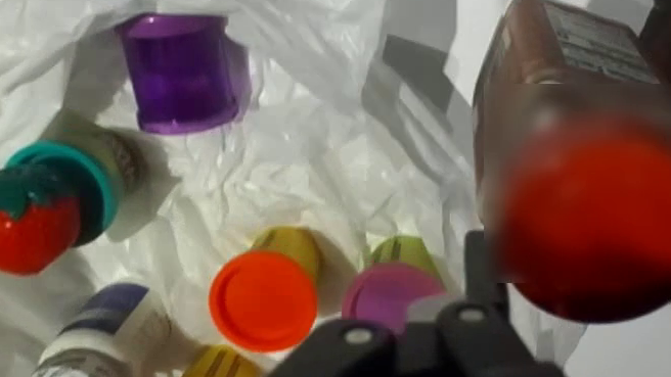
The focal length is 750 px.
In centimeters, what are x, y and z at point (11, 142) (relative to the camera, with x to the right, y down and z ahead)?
(-14.5, -2.1, 37.2)

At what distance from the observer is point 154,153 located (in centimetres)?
40.1

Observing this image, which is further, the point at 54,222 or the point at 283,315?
the point at 283,315

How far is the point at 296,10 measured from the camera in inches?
11.49

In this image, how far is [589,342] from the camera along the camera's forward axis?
1.337 feet

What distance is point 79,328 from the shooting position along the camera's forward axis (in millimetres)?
384

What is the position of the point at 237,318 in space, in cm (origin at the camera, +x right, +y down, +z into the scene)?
(-4.6, 6.2, 37.5)

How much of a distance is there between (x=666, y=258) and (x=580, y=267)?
0.02 m

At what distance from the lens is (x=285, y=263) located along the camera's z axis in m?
0.36

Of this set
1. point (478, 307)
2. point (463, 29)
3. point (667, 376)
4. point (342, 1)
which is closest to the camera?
point (478, 307)

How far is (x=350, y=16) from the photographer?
285 mm

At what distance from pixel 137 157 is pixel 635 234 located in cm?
30.7

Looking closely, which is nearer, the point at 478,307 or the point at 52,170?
the point at 478,307

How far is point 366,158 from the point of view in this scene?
1.235 ft

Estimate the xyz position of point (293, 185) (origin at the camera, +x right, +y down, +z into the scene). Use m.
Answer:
(-0.020, -0.002, 0.386)

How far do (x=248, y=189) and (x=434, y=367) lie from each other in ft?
0.92

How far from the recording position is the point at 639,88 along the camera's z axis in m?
0.17

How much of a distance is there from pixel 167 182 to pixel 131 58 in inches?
2.97

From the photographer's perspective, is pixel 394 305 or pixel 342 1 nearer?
pixel 342 1

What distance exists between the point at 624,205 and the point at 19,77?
0.932 ft

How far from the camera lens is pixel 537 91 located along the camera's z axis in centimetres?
17.0

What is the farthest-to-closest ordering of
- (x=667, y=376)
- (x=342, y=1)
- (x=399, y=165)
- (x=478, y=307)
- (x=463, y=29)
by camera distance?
(x=667, y=376) > (x=463, y=29) > (x=399, y=165) > (x=342, y=1) > (x=478, y=307)
